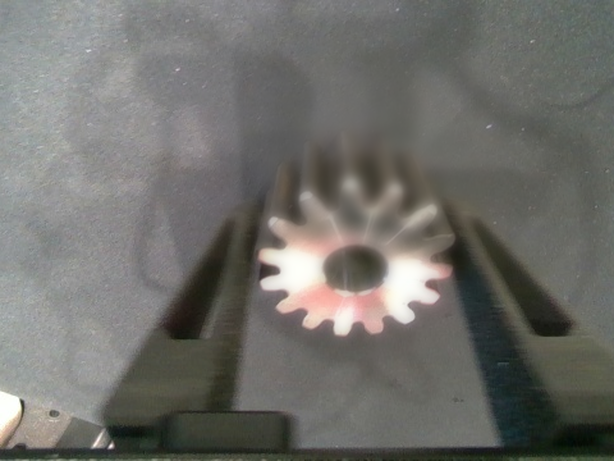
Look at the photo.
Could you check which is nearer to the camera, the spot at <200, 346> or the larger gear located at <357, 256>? the spot at <200, 346>
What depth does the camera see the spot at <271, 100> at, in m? 0.110 m
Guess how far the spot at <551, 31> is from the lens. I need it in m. 0.099 m
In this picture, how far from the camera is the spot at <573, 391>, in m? 0.065 m
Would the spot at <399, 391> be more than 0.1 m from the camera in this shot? yep
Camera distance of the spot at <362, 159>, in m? 0.111 m
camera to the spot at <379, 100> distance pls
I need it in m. 0.109 m
